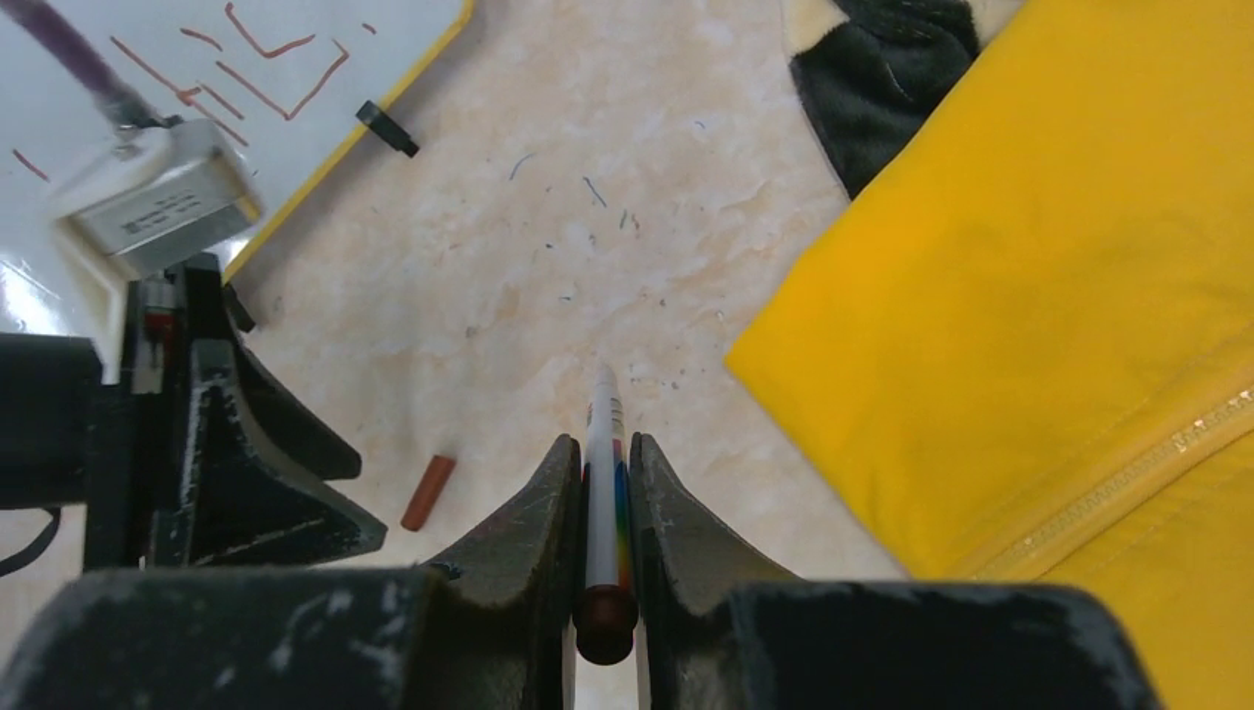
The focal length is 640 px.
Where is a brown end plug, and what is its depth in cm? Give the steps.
Position in the image: (441, 465)
Edges: (408, 528), (445, 458)
Apparent span = √((445 - 408)² + (528 - 458)²) = 79 px
Physical span ≈ 4.0 cm
Depth = focal length · physical span / apparent span = 640 · 4.0 / 79 = 32.4 cm
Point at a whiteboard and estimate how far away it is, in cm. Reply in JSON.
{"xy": [263, 65], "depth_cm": 35.7}
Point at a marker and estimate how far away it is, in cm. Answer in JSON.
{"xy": [607, 613], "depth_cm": 9.1}
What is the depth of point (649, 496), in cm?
10.2
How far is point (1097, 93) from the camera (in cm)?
22.8
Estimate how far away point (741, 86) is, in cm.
33.6
